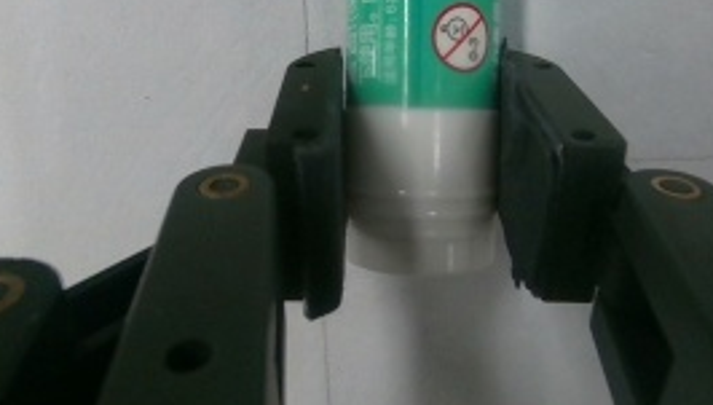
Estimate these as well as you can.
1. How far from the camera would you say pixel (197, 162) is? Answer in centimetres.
12.4 cm.
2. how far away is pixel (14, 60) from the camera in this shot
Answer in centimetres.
13.2 cm.
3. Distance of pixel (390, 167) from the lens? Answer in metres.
0.086 m.
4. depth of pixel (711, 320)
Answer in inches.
2.1 in.
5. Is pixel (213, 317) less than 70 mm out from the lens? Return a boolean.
True
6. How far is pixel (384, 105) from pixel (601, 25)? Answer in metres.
0.045 m.
